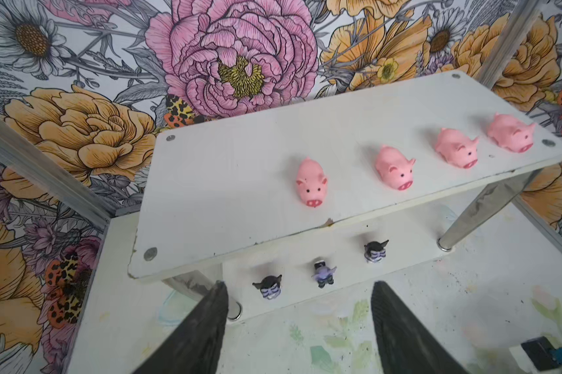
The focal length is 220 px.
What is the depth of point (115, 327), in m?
0.476
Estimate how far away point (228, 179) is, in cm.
26.1
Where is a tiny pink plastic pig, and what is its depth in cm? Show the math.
Pixel: (393, 167)
Edges: (376, 160), (412, 176)
Size in pixels = sqrt((412 - 376)^2 + (176 - 160)^2) = 39 px
True size ≈ 4.0 cm
Distance from the camera = focal length * true size / size in pixels = 220 * 4.0 / 39 = 22.6 cm
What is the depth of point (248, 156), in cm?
28.3
